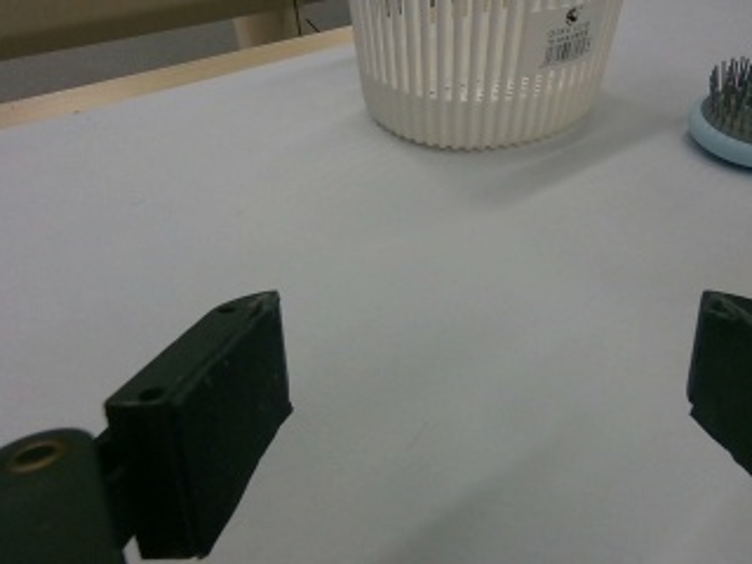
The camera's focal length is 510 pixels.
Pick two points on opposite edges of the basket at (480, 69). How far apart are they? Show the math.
Actual size ~ 13.4 cm
Opposite edges: (360, 75), (600, 75)
Size in the image = 600 - 360 = 240 px
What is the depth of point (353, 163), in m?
0.284
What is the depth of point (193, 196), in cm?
25.9
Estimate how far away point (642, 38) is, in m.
0.437
